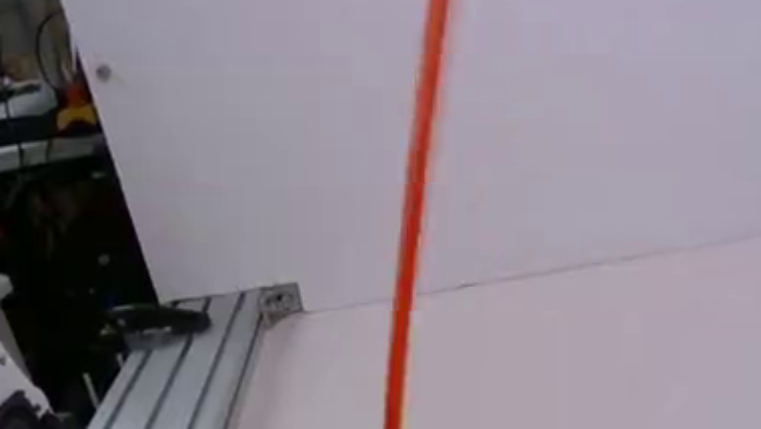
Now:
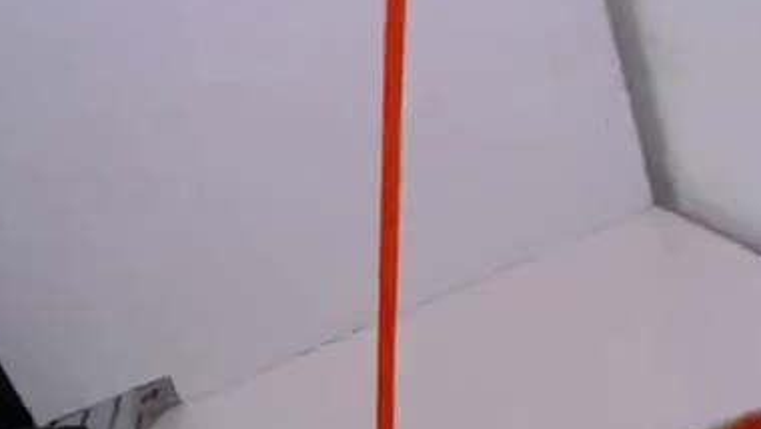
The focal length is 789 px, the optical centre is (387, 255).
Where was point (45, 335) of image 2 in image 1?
[184, 214]
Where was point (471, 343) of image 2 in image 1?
[628, 325]
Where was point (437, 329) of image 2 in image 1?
[590, 300]
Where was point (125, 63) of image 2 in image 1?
out of view
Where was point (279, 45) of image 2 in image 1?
out of view
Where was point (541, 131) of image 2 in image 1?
[758, 108]
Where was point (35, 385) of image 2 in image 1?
[164, 262]
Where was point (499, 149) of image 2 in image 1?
[705, 118]
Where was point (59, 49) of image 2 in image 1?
out of view
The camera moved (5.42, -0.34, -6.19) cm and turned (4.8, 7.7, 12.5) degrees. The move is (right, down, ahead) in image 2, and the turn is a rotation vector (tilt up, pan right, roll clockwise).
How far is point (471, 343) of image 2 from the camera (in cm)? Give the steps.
Match in image 1: (628, 325)
Lens distortion: small
Corrected for the turn = (628, 325) rotated by (-4.8, -7.7, -12.5) degrees = (534, 347)
Disparity in x = 534 - 471 = 63 px
Pixels from centre = 534 - 387 = 147 px
Depth = (focal length × move right - pixels from centre × move ahead) / disparity = (789 × 5.42 - 147 × (-6.19)) / 63 = (4276.38 - (-909.93)) / 63 = 5186.31 / 63 = 82.3 cm
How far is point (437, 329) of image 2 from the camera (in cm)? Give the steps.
Match in image 1: (590, 300)
Lens distortion: small
Corrected for the turn = (590, 300) rotated by (-4.8, -7.7, -12.5) degrees = (494, 331)
Disparity in x = 494 - 437 = 57 px
Pixels from centre = 494 - 387 = 107 px
Depth = (focal length × move right - pixels from centre × move ahead) / disparity = (789 × 5.42 - 107 × (-6.19)) / 57 = (4276.38 - (-662.33)) / 57 = 4938.71 / 57 = 86.6 cm
